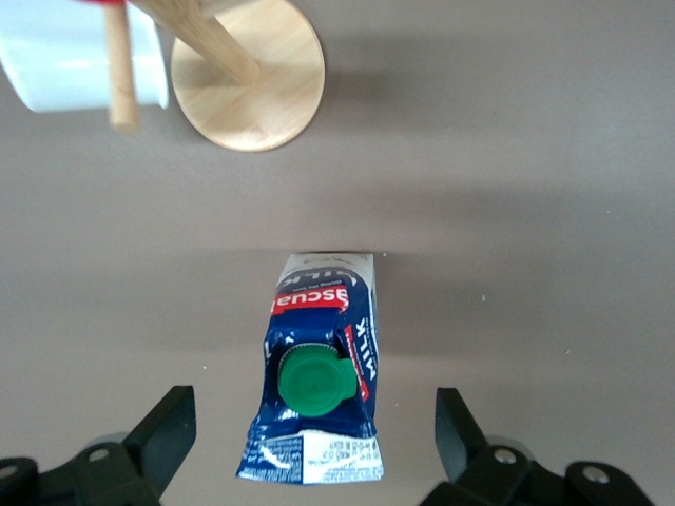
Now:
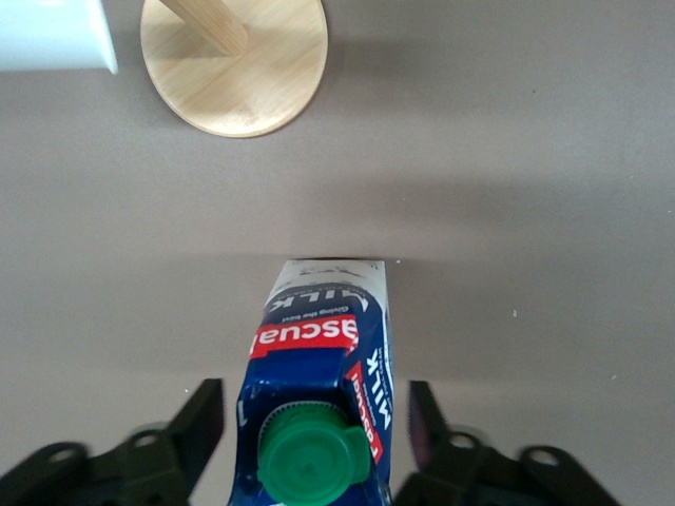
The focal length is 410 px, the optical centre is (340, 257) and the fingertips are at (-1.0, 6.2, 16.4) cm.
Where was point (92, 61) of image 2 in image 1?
[149, 100]
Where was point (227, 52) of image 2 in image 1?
[242, 82]
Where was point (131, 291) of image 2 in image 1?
[157, 281]
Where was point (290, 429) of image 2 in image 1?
[300, 358]
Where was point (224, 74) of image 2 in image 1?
[239, 100]
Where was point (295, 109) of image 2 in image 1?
[298, 128]
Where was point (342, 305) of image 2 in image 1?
[336, 279]
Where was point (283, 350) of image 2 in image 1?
[294, 309]
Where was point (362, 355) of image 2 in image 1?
[352, 320]
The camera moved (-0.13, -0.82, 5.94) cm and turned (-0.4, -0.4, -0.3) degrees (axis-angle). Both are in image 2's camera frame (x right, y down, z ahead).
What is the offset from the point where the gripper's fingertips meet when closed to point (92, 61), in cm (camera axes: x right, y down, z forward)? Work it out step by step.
In image 1: (149, 100)
Lens distortion: small
Corrected for the turn = (149, 100) rotated by (0.4, 0.4, 0.3) degrees = (153, 96)
Parallax in x = 153 - 92 = 61 px
Pixels from centre = 153 - 340 = -187 px
Depth = (focal length · move right - pixels from centre · move ahead) / parallax = (410 · (-0.13) - (-187) · 5.94) / 61 = (-53.3 - (-1110.78)) / 61 = 1057.48 / 61 = 17.3 cm
Right of the camera ≈ -10.6 cm
Down from the camera ≈ -8.4 cm
Offset = (right, down, depth) - fingertips = (-10.6, -8.4, 17.3) - (-1.0, 6.2, 16.4) = (-9.6, -14.6, 0.9) cm
Is that point where the fingertips would close? no
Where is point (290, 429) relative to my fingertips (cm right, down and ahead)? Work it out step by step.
In image 1: (300, 358)
Lens distortion: small
Corrected for the turn = (300, 358) rotated by (0.4, 0.4, 0.3) degrees = (302, 355)
Parallax in y = 355 - 429 = -74 px
Pixels from centre = 355 - 257 = 98 px
Depth = (focal length · move down - pixels from centre · move ahead) / parallax = (410 · (-0.82) - 98 · 5.94) / (-74) = (-336.2 - 582.12) / (-74) = -918.32 / (-74) = 12.4 cm
Right of the camera = (x - centre x) · depth / focal length = (290 - 340) · 12.4 / 410 = -1.5 cm
Down from the camera = (y - centre y) · depth / focal length = (429 - 257) · 12.4 / 410 = 5.2 cm
Offset = (right, down, depth) - fingertips = (-1.5, 5.2, 12.4) - (-1.0, 6.2, 16.4) = (-0.5, -1.0, -4.0) cm
Is that point where the fingertips would close? maybe
